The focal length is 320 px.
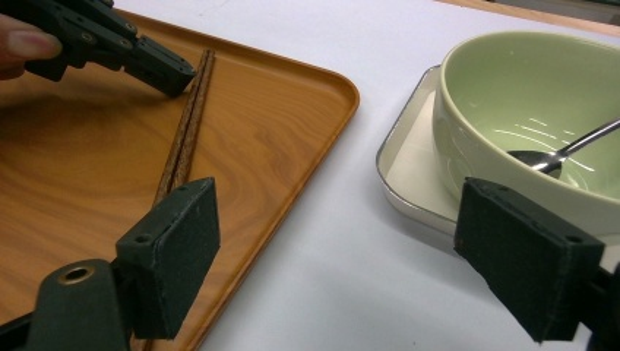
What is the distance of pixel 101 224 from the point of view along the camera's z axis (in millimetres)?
163

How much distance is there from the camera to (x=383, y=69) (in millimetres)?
268

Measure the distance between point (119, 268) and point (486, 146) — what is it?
0.394 ft

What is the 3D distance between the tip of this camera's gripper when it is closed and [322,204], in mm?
66

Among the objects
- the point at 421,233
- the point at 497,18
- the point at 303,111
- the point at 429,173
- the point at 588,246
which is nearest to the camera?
the point at 588,246

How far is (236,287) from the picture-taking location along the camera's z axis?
0.445ft

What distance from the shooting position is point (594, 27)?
373mm

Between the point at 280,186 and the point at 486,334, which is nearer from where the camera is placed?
the point at 486,334

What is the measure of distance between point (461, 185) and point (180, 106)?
0.618 ft

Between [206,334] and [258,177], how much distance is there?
85 mm

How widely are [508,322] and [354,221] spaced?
0.081 meters

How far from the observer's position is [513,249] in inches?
2.94

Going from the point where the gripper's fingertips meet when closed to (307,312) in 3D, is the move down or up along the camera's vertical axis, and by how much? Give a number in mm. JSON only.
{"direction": "down", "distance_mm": 54}

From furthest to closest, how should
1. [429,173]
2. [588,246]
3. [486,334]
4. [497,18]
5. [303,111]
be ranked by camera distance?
[497,18] > [303,111] > [429,173] > [486,334] > [588,246]

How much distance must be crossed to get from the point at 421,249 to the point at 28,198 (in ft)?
0.696

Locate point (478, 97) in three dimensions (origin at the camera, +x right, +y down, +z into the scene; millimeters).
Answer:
(100, -46, 186)

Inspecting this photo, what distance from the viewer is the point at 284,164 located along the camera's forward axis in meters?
0.191

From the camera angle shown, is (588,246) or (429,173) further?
(429,173)

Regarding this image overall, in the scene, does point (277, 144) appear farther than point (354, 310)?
Yes

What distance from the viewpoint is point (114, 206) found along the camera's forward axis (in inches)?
6.68

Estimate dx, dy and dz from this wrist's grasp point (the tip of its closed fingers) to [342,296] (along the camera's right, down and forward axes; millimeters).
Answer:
(6, 49, 32)

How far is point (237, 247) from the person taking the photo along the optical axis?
15.5cm

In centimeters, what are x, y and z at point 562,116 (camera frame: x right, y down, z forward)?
(14.6, -3.4, 18.2)

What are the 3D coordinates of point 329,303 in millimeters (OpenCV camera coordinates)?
(9, 58, 142)

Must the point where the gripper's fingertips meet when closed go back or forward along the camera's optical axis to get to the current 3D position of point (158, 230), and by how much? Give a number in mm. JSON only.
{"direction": "back", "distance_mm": 45}

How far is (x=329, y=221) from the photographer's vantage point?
0.170 m

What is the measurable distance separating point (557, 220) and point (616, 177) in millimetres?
137
